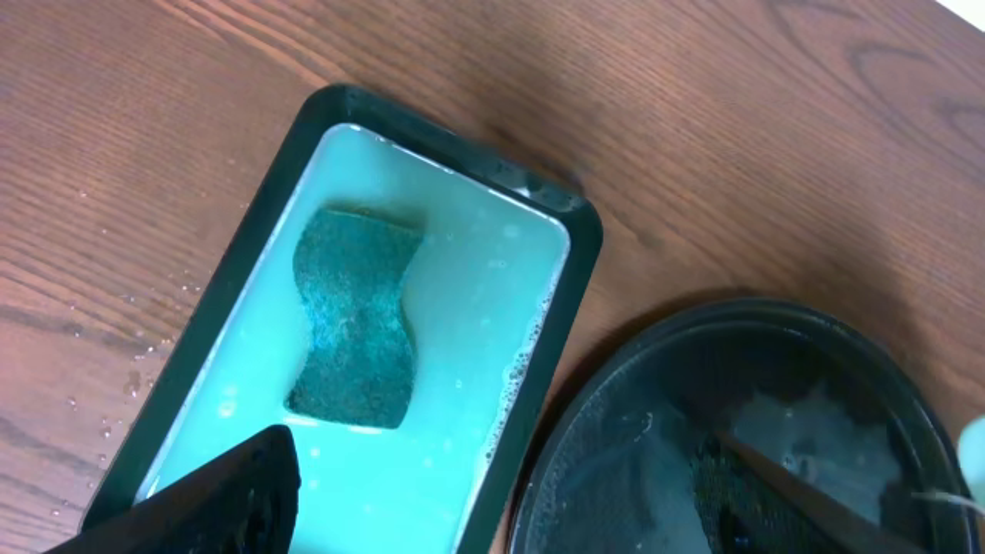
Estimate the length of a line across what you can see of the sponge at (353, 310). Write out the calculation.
Physical size ≈ 11.5 cm
Edges: (346, 423), (359, 214)
Size in the image = √((359 − 346)² + (423 − 214)²) = 209 px
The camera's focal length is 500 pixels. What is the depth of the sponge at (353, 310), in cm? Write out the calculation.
Distance = focal length × physical size / size in the image = 500 × 11.5 / 209 = 27.5 cm
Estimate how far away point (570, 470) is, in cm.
31.5
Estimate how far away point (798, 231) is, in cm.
38.9
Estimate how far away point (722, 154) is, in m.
0.380
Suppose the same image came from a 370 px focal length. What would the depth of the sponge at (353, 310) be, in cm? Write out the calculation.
Distance = focal length × physical size / size in the image = 370 × 11.5 / 209 = 20.4 cm
